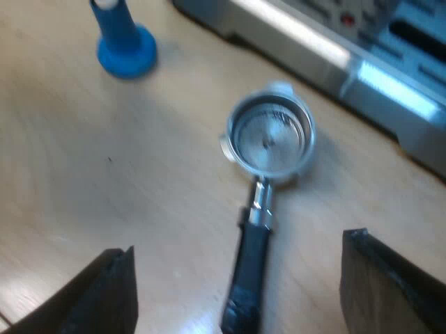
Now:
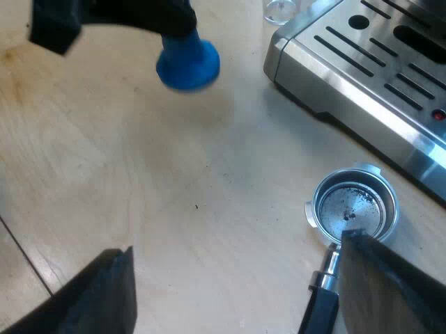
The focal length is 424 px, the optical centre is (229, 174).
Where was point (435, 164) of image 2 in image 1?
[351, 76]
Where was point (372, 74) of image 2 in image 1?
out of view
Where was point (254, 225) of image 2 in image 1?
[175, 169]
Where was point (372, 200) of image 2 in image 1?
[289, 123]
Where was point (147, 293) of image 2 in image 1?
[68, 261]
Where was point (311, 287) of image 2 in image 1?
[238, 224]
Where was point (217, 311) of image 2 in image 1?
[148, 265]
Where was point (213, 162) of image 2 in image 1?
[120, 107]
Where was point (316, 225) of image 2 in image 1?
[234, 158]
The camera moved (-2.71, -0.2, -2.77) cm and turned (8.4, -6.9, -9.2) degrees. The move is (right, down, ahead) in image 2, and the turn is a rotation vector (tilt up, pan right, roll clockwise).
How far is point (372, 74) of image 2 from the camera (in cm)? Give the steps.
In image 1: out of view, so can't triangulate
Estimated depth ≈ 36.4 cm
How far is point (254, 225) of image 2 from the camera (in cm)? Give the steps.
In image 1: (175, 169)
Lens distortion: small
Corrected for the turn = (175, 169) rotated by (-8.4, 6.9, 9.2) degrees = (222, 227)
Parallax in x = 222 − 254 = -32 px
Pixels from centre = 222 − 229 = -7 px
Depth = (focal length × move right − pixels from centre × move ahead) / parallax = (424 × (-2.71) − (-7) × (-2.77)) / (-32) = (-1149.04 − 19.39) / (-32) = -1168.43 / (-32) = 36.5 cm
